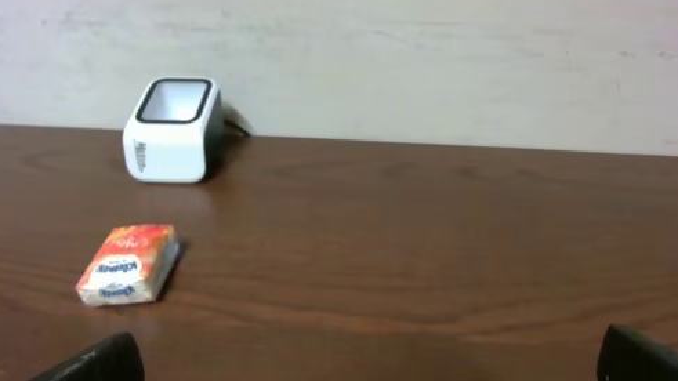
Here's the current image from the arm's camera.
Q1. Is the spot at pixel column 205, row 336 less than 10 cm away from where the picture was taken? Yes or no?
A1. No.

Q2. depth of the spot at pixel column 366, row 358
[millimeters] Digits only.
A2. 294

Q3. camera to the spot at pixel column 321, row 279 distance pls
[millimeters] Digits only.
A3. 365

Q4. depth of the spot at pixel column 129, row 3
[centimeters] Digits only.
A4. 56.6

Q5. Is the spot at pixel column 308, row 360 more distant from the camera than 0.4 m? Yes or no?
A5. No.

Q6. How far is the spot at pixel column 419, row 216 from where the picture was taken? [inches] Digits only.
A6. 17.6

